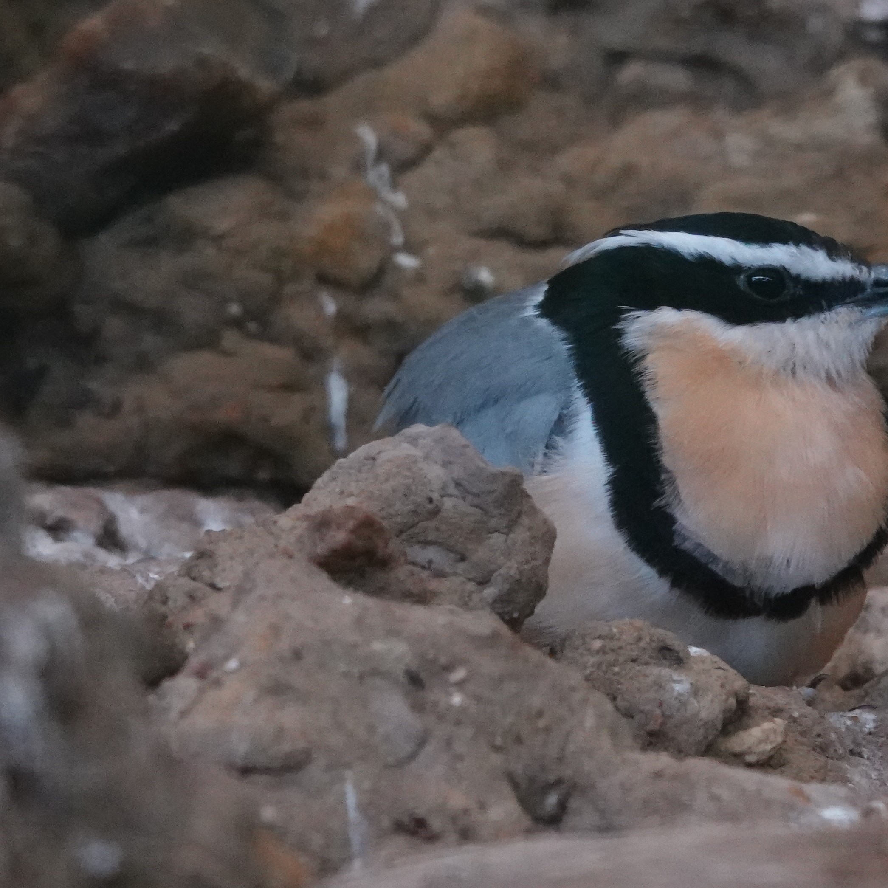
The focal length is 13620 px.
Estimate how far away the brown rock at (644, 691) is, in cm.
200.0
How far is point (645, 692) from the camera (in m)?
1.99
